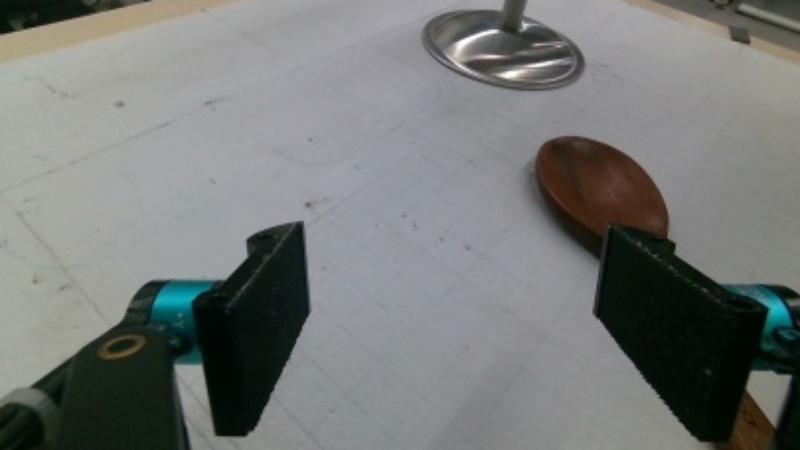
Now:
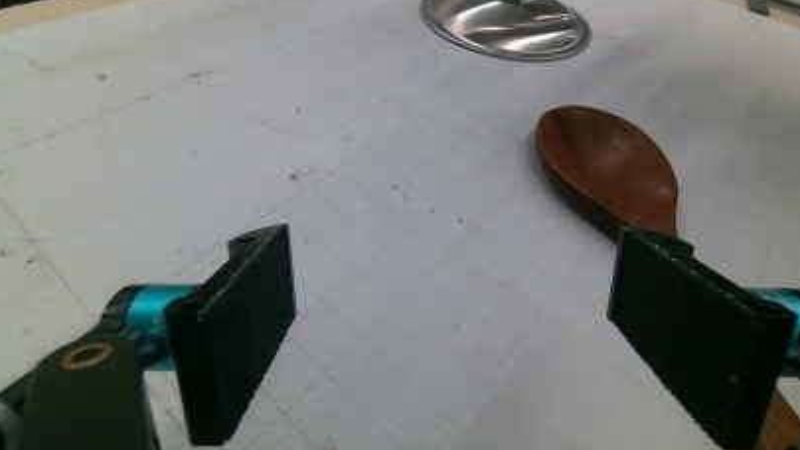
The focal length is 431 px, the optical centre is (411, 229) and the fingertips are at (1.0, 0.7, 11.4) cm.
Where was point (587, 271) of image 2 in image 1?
[586, 295]
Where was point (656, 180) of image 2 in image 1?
[648, 209]
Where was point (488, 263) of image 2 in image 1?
[494, 289]
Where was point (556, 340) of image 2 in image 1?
[558, 363]
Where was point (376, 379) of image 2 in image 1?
[394, 401]
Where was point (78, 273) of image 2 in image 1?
[108, 300]
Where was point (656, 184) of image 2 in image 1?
[648, 213]
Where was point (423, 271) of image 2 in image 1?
[434, 297]
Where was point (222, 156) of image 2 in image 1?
[239, 184]
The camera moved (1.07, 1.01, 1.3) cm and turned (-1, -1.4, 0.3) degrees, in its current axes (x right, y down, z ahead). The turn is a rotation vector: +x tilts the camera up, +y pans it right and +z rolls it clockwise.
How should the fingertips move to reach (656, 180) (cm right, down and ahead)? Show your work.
In image 1: (648, 209)
Lens distortion: small
Without the rotation = (648, 209) rotated by (1, 1.4, -0.3) degrees = (662, 200)
Disparity in y = 200 - 180 = 20 px
Pixels from centre = 200 - 229 = -29 px
Depth = (focal length * move down - pixels from centre * move ahead) / disparity = (431 * 1.01 - (-29) * 1.3) / 20 = (435.31 - (-37.7)) / 20 = 473.01 / 20 = 23.7 cm
Right of the camera ≈ 13.7 cm
Down from the camera ≈ -2.7 cm
From the fingertips = (right, down, depth) - fingertips = (13.7, -2.7, 23.7) - (1.0, 0.7, 11.4) = (12.7, -3.4, 12.3) cm
Between the fingers? no
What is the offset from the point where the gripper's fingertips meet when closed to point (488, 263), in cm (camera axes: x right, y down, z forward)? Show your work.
In image 1: (494, 289)
Lens distortion: small
Without the rotation = (494, 289) rotated by (1, 1.4, -0.3) degrees = (505, 281)
Disparity in y = 281 - 263 = 18 px
Pixels from centre = 281 - 229 = 52 px
Depth = (focal length * move down - pixels from centre * move ahead) / disparity = (431 * 1.01 - 52 * 1.3) / 18 = (435.31 - 67.6) / 18 = 367.71 / 18 = 20.4 cm
Right of the camera = (x - centre x) * depth / focal length = (488 - 411) * 20.4 / 431 = 3.6 cm
Down from the camera = (y - centre y) * depth / focal length = (263 - 229) * 20.4 / 431 = 1.6 cm
From the fingertips = (right, down, depth) - fingertips = (3.6, 1.6, 20.4) - (1.0, 0.7, 11.4) = (2.6, 0.9, 9.0) cm
Between the fingers? no
